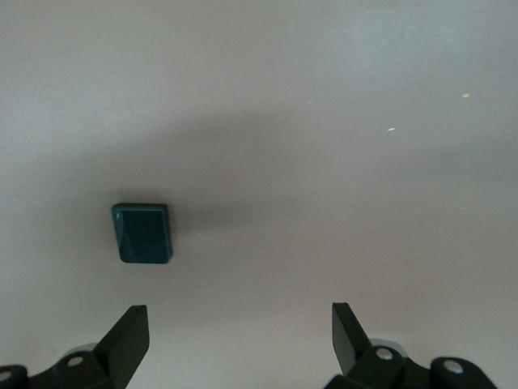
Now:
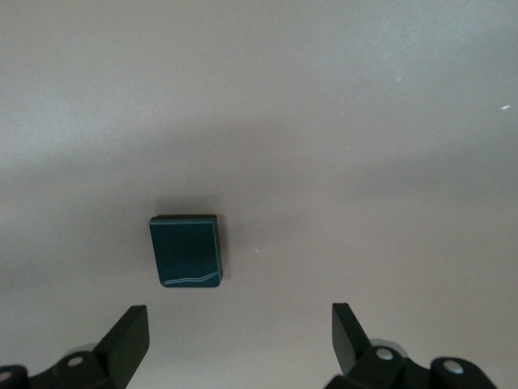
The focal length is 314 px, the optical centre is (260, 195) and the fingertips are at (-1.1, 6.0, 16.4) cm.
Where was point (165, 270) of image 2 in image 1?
[126, 249]
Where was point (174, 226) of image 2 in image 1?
[133, 212]
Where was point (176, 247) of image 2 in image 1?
[134, 230]
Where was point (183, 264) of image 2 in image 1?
[140, 244]
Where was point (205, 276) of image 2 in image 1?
[158, 255]
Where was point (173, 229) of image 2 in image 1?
[132, 215]
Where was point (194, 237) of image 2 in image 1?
[148, 222]
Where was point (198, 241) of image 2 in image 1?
[152, 226]
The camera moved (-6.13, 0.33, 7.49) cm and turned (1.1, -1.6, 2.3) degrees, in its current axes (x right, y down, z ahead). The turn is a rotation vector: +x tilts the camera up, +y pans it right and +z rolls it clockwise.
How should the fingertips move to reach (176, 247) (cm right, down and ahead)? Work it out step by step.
In image 1: (134, 230)
Lens distortion: small
Corrected for the turn = (134, 230) rotated by (-1.1, 1.6, -2.3) degrees = (145, 241)
Shift in x = 145 - 176 = -31 px
Pixels from centre = 145 - 260 = -115 px
Depth = (focal length * move right - pixels from centre * move ahead) / shift = (314 * (-6.13) - (-115) * 7.49) / (-31) = (-1924.82 - (-861.35)) / (-31) = -1063.47 / (-31) = 34.3 cm
Right of the camera ≈ -9.3 cm
Down from the camera ≈ 5.7 cm
Offset = (right, down, depth) - fingertips = (-9.3, 5.7, 34.3) - (-1.1, 6.0, 16.4) = (-8.2, -0.3, 17.9) cm
Would closing now pinch that exact spot? no
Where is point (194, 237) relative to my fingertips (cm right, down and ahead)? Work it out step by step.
In image 1: (148, 222)
Lens distortion: small
Corrected for the turn = (148, 222) rotated by (-1.1, 1.6, -2.3) degrees = (159, 232)
Shift in x = 159 - 194 = -35 px
Pixels from centre = 159 - 260 = -101 px
Depth = (focal length * move right - pixels from centre * move ahead) / shift = (314 * (-6.13) - (-101) * 7.49) / (-35) = (-1924.82 - (-756.49)) / (-35) = -1168.33 / (-35) = 33.4 cm
Right of the camera = (x - centre x) * depth / focal length = (194 - 260) * 33.4 / 314 = -7.0 cm
Down from the camera = (y - centre y) * depth / focal length = (237 - 195) * 33.4 / 314 = 4.5 cm
Offset = (right, down, depth) - fingertips = (-7.0, 4.5, 33.4) - (-1.1, 6.0, 16.4) = (-5.9, -1.5, 17.0) cm
Would closing now pinch that exact spot? no
